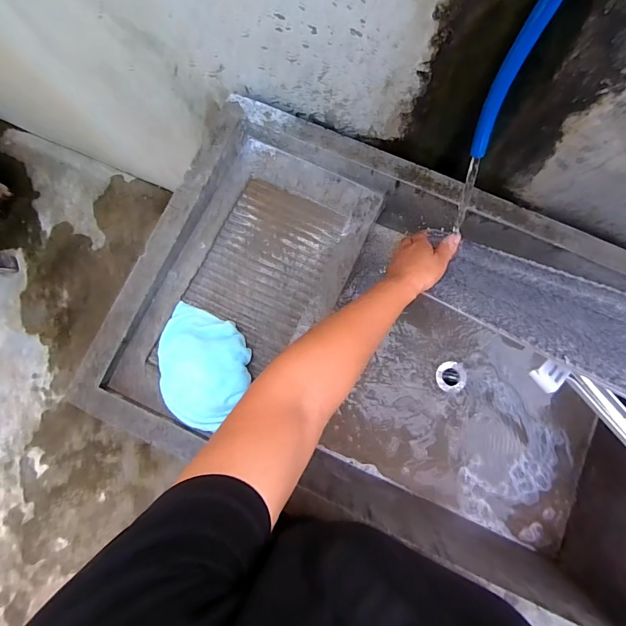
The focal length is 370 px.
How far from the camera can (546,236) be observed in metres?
0.539

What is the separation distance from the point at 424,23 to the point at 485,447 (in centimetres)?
67.0

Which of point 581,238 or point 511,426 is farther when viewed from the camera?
point 511,426

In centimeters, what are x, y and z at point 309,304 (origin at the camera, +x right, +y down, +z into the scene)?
(-0.3, -1.6, 58.7)

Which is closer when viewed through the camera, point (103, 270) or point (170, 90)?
point (170, 90)

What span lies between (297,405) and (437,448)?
17.98 inches

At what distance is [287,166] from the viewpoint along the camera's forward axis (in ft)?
2.042

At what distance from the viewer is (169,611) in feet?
0.581

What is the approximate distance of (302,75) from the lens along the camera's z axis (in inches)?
19.60

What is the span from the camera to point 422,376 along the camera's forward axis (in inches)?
28.08

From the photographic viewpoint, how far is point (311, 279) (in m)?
0.594

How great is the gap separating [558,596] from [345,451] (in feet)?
1.175

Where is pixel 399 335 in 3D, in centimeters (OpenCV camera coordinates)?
(17.2, 4.1, 72.6)

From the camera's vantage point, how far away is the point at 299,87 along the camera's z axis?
52.4cm

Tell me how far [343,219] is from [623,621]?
678mm

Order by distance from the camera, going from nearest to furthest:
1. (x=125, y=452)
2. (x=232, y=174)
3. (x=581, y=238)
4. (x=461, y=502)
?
(x=581, y=238) < (x=232, y=174) < (x=461, y=502) < (x=125, y=452)

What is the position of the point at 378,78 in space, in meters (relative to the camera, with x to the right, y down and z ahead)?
(0.084, -0.296, 0.441)

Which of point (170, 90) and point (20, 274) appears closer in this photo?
point (170, 90)

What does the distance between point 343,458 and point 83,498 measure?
112.3cm

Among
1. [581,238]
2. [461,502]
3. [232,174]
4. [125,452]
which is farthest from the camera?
[125,452]

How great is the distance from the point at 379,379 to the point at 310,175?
39.5 cm

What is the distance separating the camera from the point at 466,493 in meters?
0.682

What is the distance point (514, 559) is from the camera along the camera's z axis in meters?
0.599
